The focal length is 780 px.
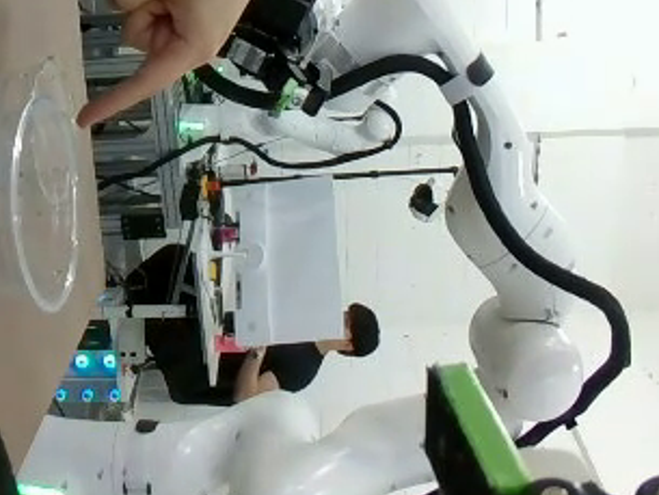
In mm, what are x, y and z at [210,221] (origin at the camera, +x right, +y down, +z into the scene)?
(-435, -94, 2834)

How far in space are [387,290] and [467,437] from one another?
4481 mm

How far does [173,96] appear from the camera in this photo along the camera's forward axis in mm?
2459

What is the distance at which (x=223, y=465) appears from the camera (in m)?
0.919

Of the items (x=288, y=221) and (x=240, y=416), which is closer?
(x=240, y=416)

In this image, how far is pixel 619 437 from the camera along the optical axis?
3433 millimetres

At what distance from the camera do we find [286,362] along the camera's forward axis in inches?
125.32

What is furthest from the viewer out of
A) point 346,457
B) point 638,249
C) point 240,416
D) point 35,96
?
point 638,249

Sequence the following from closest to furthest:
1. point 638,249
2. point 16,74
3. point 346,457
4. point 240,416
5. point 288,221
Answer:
point 16,74, point 346,457, point 240,416, point 288,221, point 638,249

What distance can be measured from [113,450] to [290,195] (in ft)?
6.316

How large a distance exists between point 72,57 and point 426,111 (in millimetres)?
3370

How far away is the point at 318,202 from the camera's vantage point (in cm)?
273.7

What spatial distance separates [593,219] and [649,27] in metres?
1.103

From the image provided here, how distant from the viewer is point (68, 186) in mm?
353

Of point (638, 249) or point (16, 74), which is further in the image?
point (638, 249)

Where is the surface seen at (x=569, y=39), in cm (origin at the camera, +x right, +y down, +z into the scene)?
(129.9, -107.4, 392.0)

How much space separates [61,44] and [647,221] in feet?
13.264

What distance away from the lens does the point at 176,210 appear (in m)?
2.574

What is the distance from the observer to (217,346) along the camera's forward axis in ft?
9.337

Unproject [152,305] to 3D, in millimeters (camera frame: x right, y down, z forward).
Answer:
(-638, 216, 2764)

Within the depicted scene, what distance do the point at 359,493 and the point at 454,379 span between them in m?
0.773

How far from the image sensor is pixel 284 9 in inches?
25.52

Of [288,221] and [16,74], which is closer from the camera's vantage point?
[16,74]
